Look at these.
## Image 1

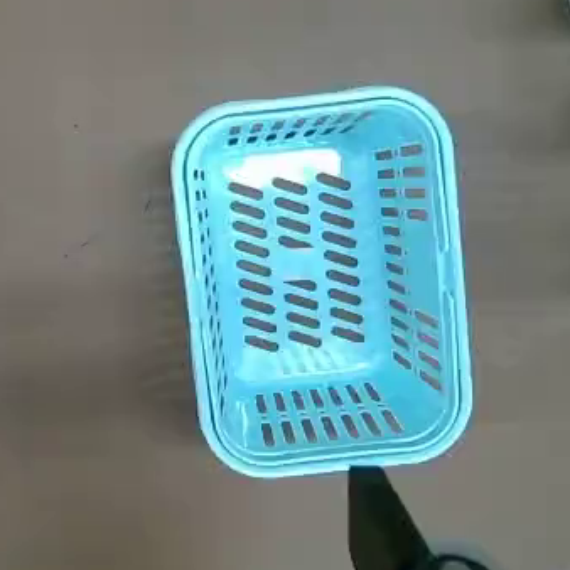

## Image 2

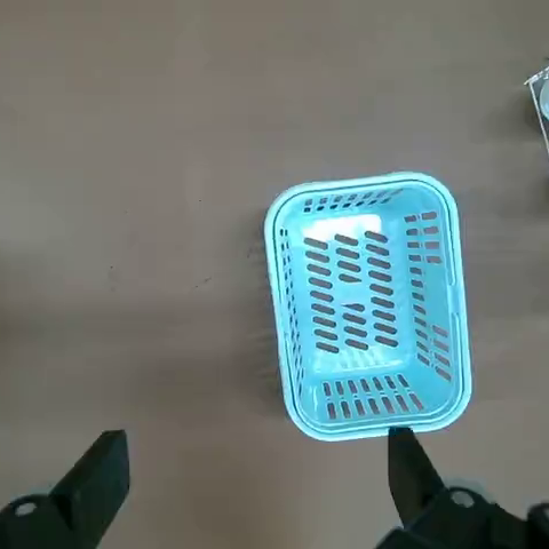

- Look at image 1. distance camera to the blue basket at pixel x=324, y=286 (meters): 0.616
